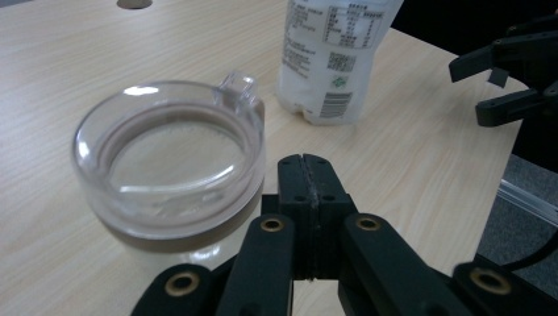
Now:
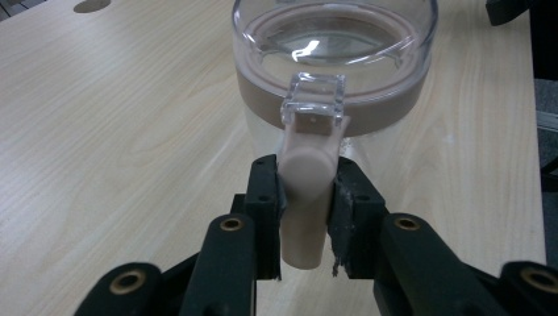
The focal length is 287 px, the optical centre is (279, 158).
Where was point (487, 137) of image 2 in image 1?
[432, 238]
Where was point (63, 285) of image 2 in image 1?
[22, 269]
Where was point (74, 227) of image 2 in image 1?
[49, 218]
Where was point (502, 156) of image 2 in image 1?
[437, 260]
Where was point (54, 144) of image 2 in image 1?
[57, 133]
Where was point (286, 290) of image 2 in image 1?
out of view
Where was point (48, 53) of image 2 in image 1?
[80, 41]
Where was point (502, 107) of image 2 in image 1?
[457, 212]
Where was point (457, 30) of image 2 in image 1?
[449, 123]
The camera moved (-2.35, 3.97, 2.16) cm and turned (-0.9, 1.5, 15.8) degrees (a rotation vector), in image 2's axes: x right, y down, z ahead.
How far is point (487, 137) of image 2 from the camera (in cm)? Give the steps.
Match in image 1: (432, 238)
Lens distortion: small
Without the rotation = (432, 238) rotated by (0.9, -1.5, -15.8) degrees = (437, 189)
Shift in y = 189 − 137 = 52 px
Pixels from centre = 189 − 158 = 31 px
Depth = (focal length × move down − pixels from centre × move ahead) / shift = (287 × 3.97 − 31 × 2.16) / 52 = (1139.39 − 66.96) / 52 = 1072.43 / 52 = 20.6 cm
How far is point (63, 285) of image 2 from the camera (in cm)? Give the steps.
Match in image 1: (22, 269)
Lens distortion: small
Without the rotation = (22, 269) rotated by (0.9, -1.5, -15.8) degrees = (51, 334)
Shift in y = 334 − 285 = 49 px
Pixels from centre = 334 − 158 = 176 px
Depth = (focal length × move down − pixels from centre × move ahead) / shift = (287 × 3.97 − 176 × 2.16) / 49 = (1139.39 − 380.16) / 49 = 759.23 / 49 = 15.5 cm
